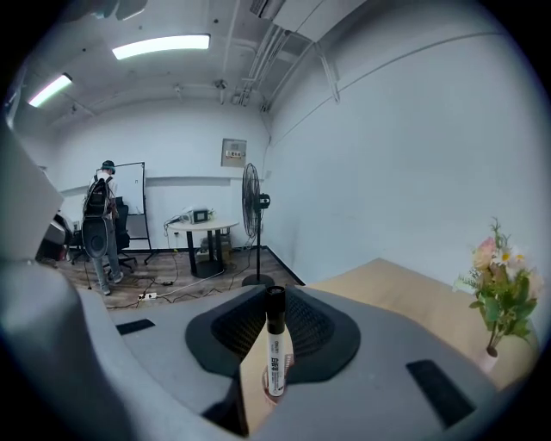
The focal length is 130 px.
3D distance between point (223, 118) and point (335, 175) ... 2472 mm
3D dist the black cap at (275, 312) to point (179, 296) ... 1711 mm
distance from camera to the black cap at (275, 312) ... 97 mm
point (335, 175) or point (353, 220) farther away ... point (335, 175)
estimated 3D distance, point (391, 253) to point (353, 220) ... 360 mm
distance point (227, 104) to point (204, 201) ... 2064 mm
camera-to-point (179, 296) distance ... 1150 mm
